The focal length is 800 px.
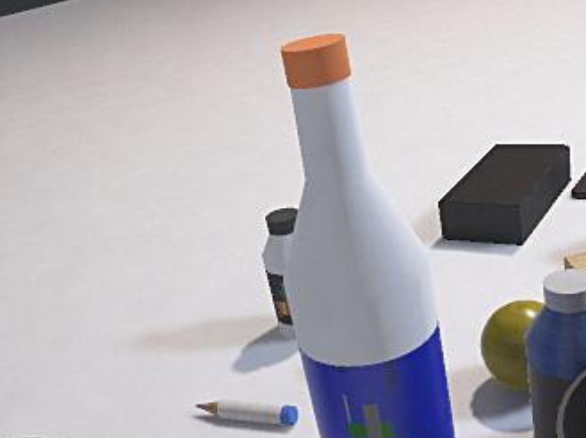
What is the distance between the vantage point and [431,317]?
402mm

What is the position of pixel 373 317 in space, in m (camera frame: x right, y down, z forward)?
(0.038, 0.047, 0.380)

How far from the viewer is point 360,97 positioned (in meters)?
1.441

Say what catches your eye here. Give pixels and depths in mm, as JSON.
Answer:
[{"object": "bottle", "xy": [369, 337], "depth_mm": 384}]

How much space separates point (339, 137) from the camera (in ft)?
1.214

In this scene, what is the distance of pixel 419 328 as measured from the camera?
0.393 metres

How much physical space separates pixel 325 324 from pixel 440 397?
3.22 inches

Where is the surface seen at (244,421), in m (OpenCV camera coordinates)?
(-0.037, 0.158, 0.621)

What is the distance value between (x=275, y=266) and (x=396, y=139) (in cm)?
54.0

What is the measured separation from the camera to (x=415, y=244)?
1.295 feet

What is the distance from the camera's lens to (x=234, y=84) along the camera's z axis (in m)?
1.744

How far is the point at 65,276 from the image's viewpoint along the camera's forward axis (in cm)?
96.0

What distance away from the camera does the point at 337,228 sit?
1.239ft
